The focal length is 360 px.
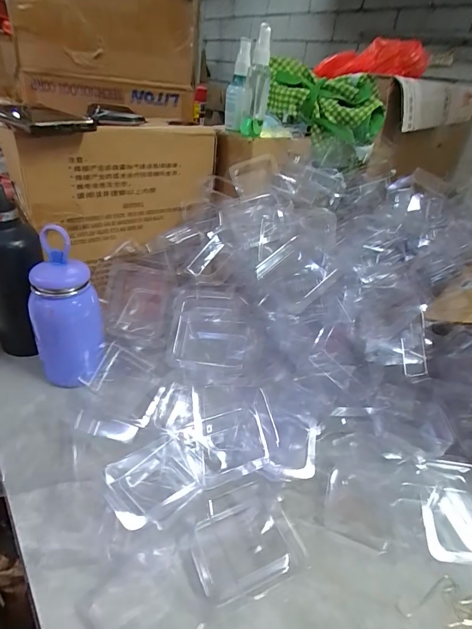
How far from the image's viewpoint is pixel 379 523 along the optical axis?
1.159ft

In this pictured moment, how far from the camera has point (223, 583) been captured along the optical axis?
297mm

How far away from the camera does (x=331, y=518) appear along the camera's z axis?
35.3 cm

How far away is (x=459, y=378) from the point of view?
47.9 cm

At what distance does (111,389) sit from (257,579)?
0.266 m

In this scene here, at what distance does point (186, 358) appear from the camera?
45.7cm

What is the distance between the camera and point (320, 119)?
58.4 centimetres

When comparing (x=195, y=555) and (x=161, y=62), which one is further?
(x=161, y=62)

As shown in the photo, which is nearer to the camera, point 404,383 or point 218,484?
point 218,484

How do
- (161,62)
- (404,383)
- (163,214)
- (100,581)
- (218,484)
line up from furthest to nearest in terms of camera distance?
(161,62) → (163,214) → (404,383) → (218,484) → (100,581)

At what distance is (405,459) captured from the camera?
39.7 cm

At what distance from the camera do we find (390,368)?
1.437ft

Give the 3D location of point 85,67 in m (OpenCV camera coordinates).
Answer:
(-0.280, -0.459, 0.658)

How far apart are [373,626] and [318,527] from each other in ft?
0.254

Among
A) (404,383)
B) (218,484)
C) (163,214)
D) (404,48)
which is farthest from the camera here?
(404,48)

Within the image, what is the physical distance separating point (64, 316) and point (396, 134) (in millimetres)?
657

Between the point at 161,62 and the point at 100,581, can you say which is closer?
the point at 100,581

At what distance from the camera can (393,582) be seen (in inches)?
12.35

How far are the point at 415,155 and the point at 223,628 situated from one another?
2.703 feet

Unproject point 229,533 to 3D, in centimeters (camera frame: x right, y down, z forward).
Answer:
(-0.6, 19.6, 32.8)

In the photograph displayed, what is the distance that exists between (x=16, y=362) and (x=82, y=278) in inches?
7.28

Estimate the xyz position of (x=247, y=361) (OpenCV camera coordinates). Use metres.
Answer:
(0.015, 0.058, 0.451)

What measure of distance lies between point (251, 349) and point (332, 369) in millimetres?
103
